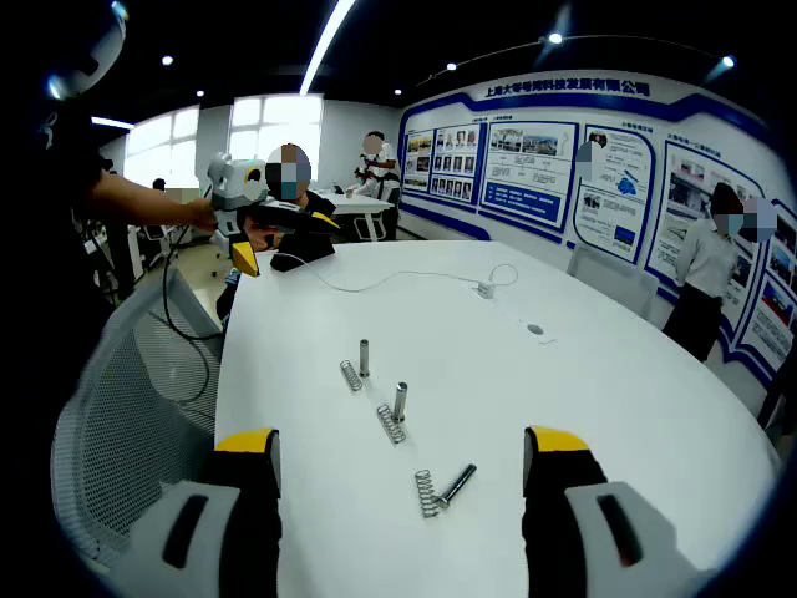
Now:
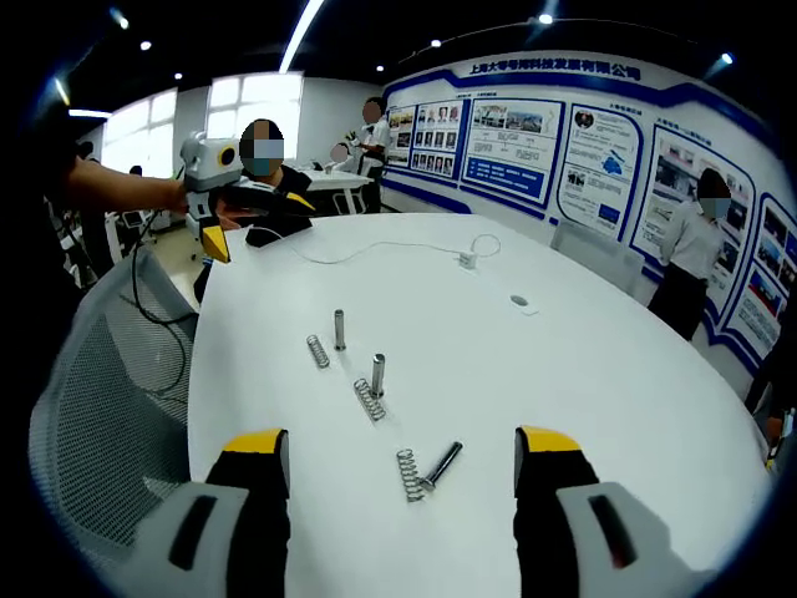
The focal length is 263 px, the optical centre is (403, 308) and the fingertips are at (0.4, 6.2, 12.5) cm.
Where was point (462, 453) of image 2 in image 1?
[475, 475]
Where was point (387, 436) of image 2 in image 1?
[406, 457]
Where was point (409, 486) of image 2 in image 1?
[425, 503]
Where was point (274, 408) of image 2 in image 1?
[295, 425]
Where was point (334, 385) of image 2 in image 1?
[357, 409]
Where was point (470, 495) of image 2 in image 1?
[481, 512]
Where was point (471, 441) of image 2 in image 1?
[483, 462]
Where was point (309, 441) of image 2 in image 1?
[330, 459]
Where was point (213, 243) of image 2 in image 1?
[243, 257]
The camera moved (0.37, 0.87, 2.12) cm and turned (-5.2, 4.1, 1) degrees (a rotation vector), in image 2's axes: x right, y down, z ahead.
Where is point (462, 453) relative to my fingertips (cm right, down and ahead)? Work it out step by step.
Same point in image 1: (475, 475)
Lens distortion: too large to triangulate
Estimated depth ~ 23.0 cm
Right of the camera ~ 5.9 cm
Down from the camera ~ 14.5 cm
From the fingertips = (right, down, depth) - fingertips = (5.9, 14.5, 23.0) - (0.4, 6.2, 12.5) = (5.5, 8.3, 10.5) cm
Between the fingers? no
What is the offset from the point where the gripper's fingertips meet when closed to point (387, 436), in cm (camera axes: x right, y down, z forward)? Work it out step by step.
Same point in image 1: (406, 457)
Lens distortion: too large to triangulate
Estimated depth ~ 24.1 cm
Right of the camera ~ -1.5 cm
Down from the camera ~ 12.8 cm
From the fingertips = (right, down, depth) - fingertips = (-1.5, 12.8, 24.1) - (0.4, 6.2, 12.5) = (-1.9, 6.6, 11.6) cm
Between the fingers? no
